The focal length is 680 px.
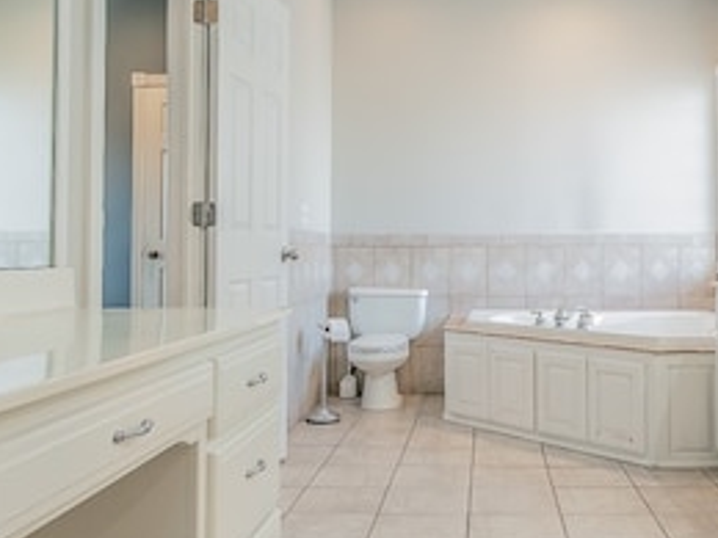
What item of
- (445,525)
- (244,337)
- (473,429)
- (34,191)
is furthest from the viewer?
(473,429)

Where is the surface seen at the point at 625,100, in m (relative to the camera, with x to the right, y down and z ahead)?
(1.74, -1.08, 4.14)

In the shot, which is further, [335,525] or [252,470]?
[335,525]

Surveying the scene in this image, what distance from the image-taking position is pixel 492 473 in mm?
2860

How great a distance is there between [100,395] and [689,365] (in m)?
2.61

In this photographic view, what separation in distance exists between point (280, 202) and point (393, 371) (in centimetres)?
146

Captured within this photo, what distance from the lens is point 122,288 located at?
4.23 meters

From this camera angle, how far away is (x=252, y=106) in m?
2.86

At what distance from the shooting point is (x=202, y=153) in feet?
8.46

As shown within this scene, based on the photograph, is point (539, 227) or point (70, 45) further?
point (539, 227)

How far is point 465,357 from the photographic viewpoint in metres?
3.69

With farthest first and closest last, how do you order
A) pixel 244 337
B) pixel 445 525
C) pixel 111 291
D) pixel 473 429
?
pixel 111 291
pixel 473 429
pixel 445 525
pixel 244 337

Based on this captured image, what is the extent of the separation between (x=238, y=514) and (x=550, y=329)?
233 cm

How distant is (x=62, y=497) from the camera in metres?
0.86

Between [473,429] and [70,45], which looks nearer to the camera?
[70,45]

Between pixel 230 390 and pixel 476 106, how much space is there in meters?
3.41

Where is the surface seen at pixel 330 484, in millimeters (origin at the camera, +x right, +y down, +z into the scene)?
(-81, 864, 2793)

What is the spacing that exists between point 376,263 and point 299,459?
1.62 metres

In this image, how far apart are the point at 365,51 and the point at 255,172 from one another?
197 cm

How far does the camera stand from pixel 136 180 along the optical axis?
422cm

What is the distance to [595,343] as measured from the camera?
10.2 feet

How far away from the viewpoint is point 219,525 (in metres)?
1.31

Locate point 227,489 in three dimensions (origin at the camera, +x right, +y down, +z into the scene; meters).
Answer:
(-0.23, 0.41, 1.33)
